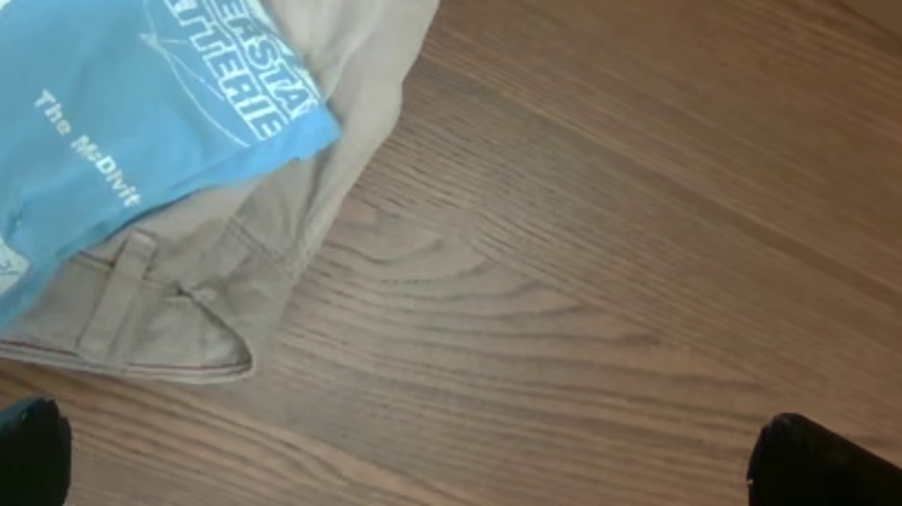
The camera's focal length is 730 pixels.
Is the blue cloth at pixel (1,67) leftwards compared to the claw? Answer yes or no.

Yes.

Tell me whether the beige garment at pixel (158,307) is left or right of the end effector.

left

What's the z-distance of the blue cloth from the camera (metres)?

0.262

Robot self-check: advance 0.4m in gripper direction; still short of the beige garment? Answer yes or no.

No.

